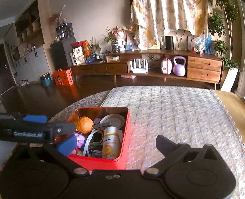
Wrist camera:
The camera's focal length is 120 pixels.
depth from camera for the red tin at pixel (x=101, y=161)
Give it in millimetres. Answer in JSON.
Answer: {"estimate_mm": 213}
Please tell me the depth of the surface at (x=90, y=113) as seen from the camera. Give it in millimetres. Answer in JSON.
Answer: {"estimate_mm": 395}
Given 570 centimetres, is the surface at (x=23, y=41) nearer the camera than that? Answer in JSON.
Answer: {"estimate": true}
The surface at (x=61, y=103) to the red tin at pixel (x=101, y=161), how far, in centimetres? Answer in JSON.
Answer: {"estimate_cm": 168.8}
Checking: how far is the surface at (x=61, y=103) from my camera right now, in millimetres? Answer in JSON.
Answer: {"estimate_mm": 1660}
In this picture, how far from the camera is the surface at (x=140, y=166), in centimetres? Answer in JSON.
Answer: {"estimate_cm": 25.1}
